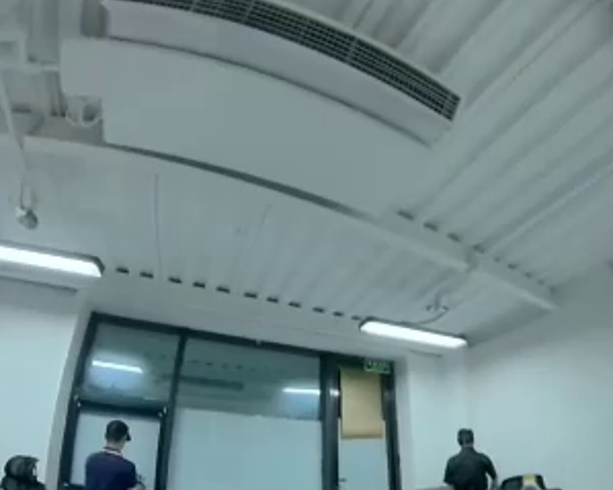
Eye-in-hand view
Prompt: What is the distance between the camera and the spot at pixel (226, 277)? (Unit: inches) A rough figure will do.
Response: ~117 in

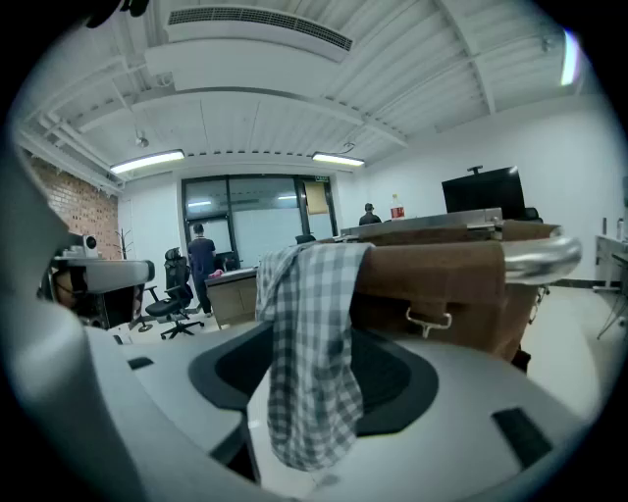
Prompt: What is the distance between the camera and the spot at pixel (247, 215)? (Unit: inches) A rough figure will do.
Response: ~120 in

